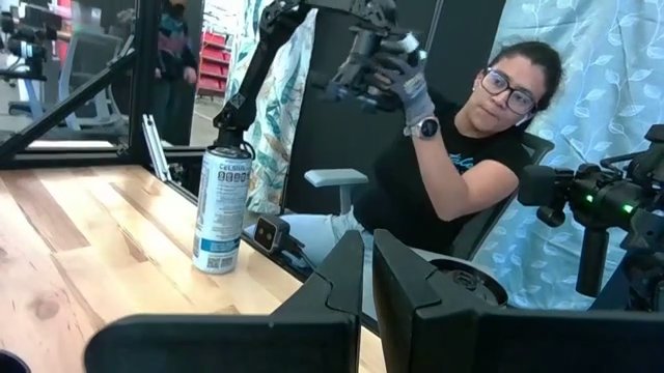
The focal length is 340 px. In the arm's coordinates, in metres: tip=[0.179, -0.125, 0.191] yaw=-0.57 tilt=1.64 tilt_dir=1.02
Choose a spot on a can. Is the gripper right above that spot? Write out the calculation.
Can: at (226, 161)
Where the gripper would land: below the image
Error right in the image ≈ -0.131 m
Error up in the image ≈ 0.286 m
Image right, in the arm's axes = (cos(yaw), sin(yaw)) = (cos(-0.57), sin(-0.57)) = (0.842, -0.540)
Image up, in the arm's axes = (-sin(yaw), cos(yaw)) = (0.540, 0.842)
Move = error right × image right + error up × image up = -0.131 × (0.842, -0.540) + 0.286 × (0.540, 0.842) = (0.044, 0.312) m
New position = tip + move = (0.179, -0.125) + (0.044, 0.312) = (0.223, 0.187) m
Length of the move = √(0.044² + 0.312²) = 0.315 m
Lined up (within 0.02 m)? 0.315 ≥ 0.02, so no
